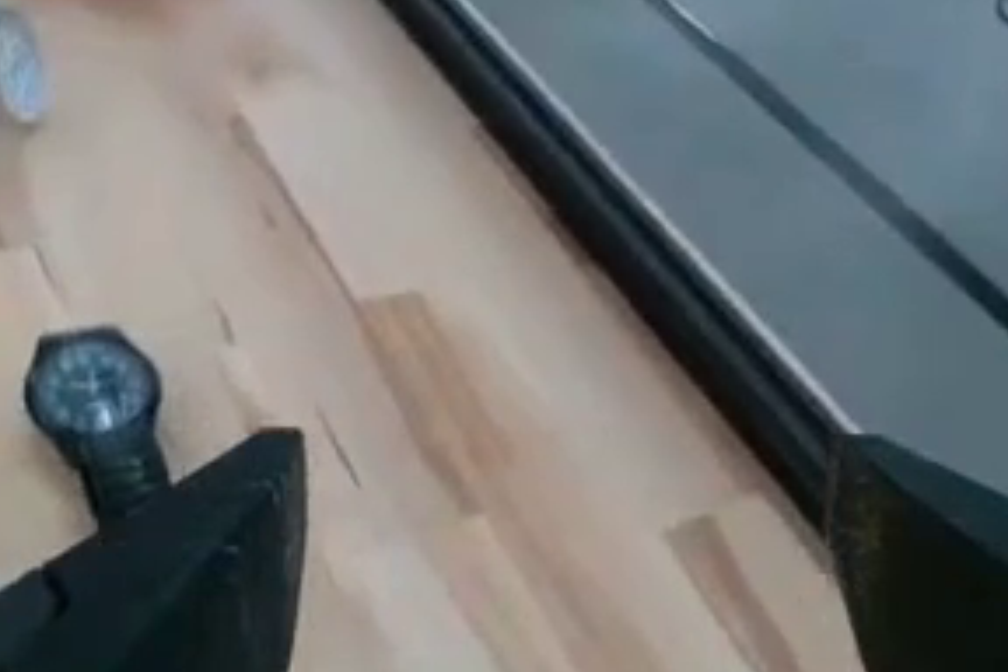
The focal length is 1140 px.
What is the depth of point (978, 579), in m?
0.080
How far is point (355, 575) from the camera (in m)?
0.311
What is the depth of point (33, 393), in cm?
31.6
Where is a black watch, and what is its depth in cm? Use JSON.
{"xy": [99, 407], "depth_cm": 31.7}
